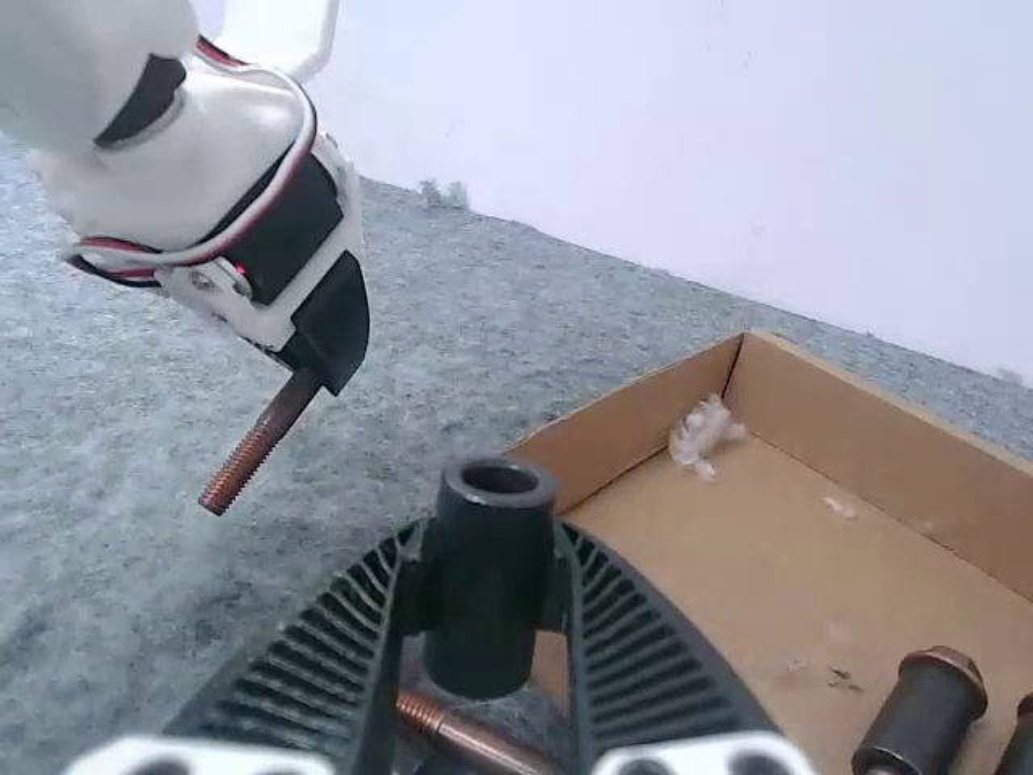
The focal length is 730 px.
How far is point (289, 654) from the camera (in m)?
0.087
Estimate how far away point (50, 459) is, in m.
0.233
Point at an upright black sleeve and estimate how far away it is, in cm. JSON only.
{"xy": [483, 604], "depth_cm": 11.1}
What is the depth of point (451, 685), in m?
0.117
